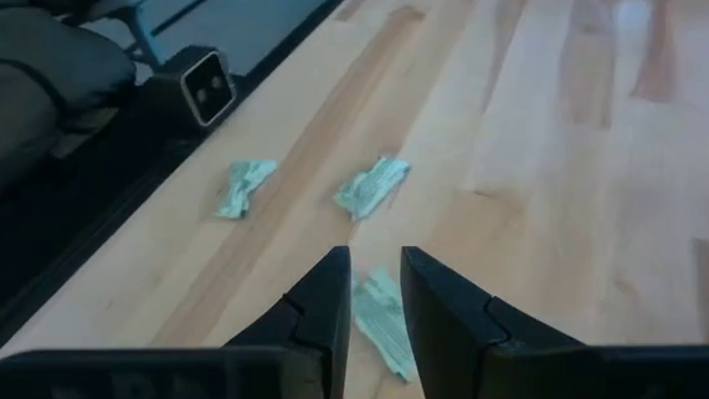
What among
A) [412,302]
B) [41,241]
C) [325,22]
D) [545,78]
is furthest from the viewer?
[325,22]

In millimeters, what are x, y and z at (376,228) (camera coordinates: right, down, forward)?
(13, 17, 243)

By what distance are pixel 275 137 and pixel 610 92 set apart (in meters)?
0.263

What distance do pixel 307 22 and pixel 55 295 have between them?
1.085 ft

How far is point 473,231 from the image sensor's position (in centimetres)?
23.9

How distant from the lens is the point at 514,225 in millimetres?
240

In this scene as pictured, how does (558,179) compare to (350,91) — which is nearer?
(558,179)

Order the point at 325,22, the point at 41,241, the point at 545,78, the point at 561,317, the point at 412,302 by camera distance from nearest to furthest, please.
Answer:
the point at 412,302
the point at 561,317
the point at 41,241
the point at 545,78
the point at 325,22

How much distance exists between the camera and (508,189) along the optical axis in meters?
0.258

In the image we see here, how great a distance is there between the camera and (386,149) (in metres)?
0.287

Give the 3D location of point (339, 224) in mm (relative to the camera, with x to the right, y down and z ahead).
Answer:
(-9, 15, 246)

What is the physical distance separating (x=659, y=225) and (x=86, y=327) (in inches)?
12.73

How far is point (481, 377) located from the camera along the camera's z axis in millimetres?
63

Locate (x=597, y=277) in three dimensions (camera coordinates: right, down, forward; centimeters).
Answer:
(12.8, 4.1, 21.5)

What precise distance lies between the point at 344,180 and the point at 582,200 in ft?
0.486

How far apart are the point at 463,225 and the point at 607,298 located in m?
0.081

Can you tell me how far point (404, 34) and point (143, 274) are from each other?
0.312 m

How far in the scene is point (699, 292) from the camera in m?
0.208

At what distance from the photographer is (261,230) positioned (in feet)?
0.808

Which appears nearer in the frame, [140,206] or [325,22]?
[140,206]

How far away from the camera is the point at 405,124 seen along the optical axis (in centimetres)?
30.5

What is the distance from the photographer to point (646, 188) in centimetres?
25.4
